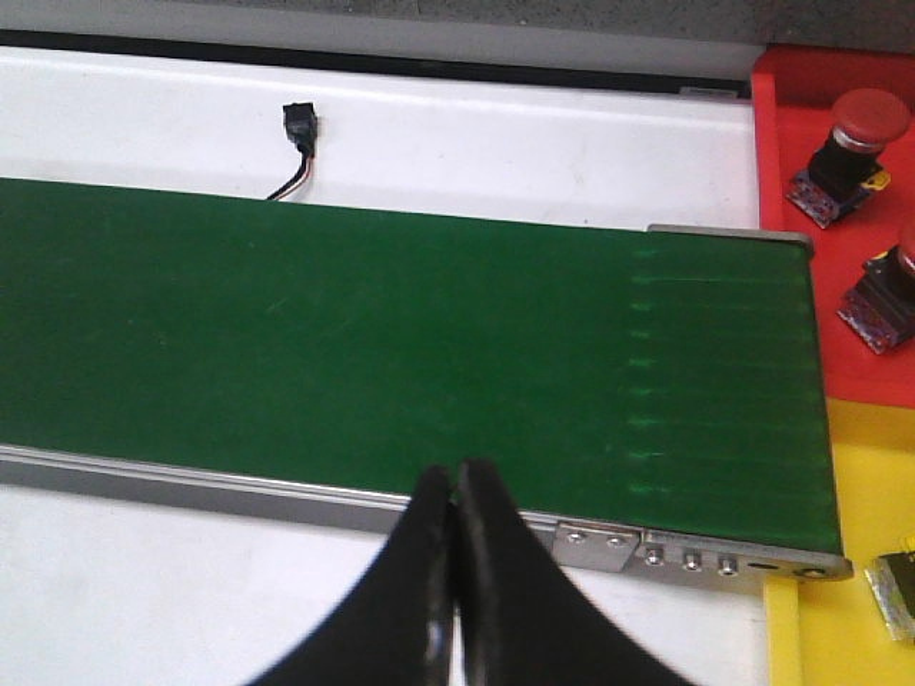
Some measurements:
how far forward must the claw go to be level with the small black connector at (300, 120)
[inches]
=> roughly 15.7 in
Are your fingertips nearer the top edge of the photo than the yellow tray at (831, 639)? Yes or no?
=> yes
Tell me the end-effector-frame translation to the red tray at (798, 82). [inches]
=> 8.5 in right; 2.3 in up; 15.2 in forward
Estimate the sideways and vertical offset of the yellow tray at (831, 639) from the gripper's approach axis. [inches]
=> 6.5 in right; 6.7 in down
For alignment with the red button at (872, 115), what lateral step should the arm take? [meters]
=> 0.211 m right
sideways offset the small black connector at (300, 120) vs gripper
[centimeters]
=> 10.9 cm left
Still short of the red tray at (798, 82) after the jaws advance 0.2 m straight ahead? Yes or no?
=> yes
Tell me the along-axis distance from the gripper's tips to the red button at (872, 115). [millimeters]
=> roughly 285 mm
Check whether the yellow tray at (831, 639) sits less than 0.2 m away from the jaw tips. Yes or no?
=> no
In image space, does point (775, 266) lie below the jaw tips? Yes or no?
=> no
